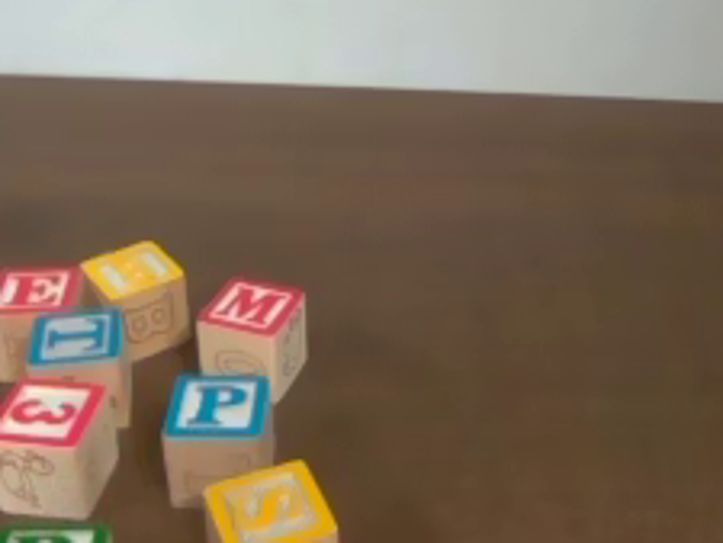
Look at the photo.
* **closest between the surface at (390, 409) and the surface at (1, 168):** surface at (390, 409)
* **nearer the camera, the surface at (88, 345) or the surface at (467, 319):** surface at (88, 345)
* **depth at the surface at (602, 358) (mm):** 404
